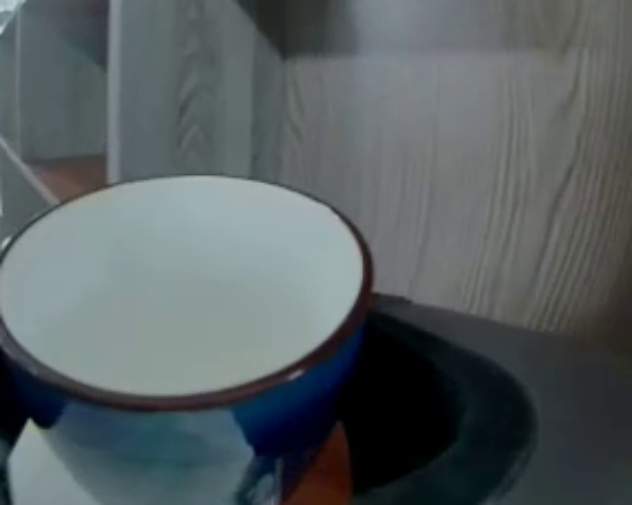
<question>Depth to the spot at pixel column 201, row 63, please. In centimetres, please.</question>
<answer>16.0 cm</answer>
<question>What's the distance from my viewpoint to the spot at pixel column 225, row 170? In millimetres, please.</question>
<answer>206 mm</answer>
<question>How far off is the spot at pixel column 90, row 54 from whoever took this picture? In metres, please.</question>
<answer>0.323 m</answer>
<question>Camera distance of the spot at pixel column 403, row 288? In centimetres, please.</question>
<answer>24.4 cm</answer>
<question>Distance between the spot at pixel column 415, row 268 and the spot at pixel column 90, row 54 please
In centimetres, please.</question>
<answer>45.3 cm</answer>
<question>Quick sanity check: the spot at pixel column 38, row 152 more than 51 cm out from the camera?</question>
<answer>no</answer>
